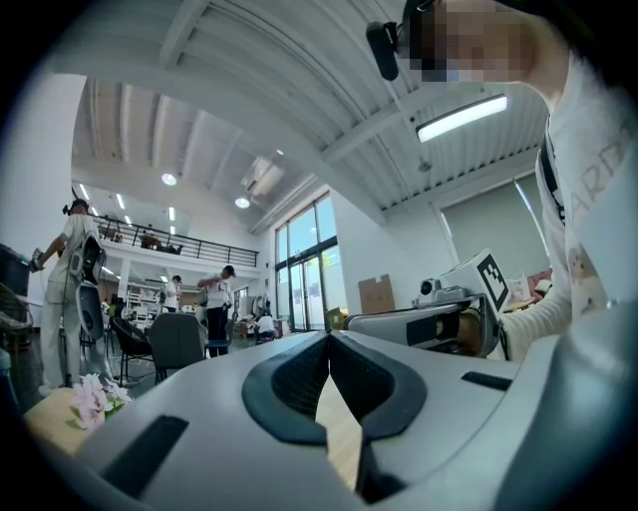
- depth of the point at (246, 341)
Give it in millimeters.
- 3368 mm
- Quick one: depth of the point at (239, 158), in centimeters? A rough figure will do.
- 402 cm
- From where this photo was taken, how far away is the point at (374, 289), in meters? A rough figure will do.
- 2.96 m
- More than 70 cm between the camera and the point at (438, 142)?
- Yep
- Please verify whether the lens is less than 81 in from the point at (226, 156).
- Nope
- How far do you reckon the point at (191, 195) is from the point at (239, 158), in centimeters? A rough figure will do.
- 252 cm
